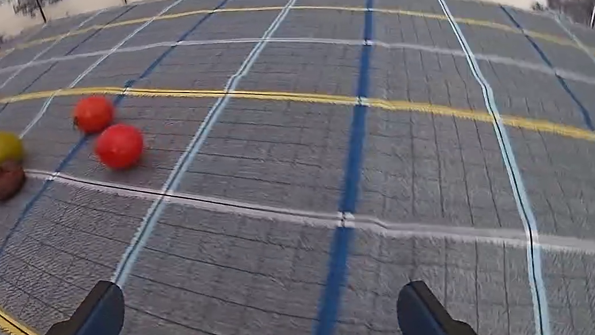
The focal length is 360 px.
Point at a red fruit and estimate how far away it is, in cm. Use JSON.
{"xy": [120, 145], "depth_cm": 21.4}
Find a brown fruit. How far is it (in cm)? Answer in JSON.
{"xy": [5, 179], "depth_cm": 22.2}
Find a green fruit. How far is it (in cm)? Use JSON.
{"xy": [2, 145], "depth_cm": 23.8}
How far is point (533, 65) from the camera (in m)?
0.27
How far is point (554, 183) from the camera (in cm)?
16.7
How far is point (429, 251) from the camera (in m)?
0.15
